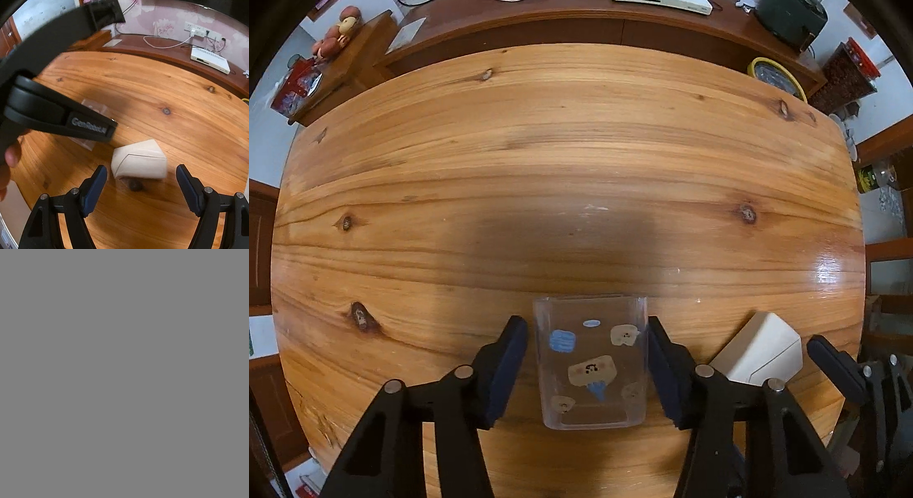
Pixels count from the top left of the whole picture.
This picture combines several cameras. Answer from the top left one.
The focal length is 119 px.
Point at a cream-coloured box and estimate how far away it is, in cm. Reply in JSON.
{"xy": [140, 159], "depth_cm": 11.9}
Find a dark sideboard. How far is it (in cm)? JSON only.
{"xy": [178, 55], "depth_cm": 69.3}
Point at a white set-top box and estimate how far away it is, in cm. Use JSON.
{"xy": [210, 60], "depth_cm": 62.2}
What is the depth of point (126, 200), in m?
0.125
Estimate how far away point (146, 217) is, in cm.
11.6
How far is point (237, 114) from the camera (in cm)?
16.6
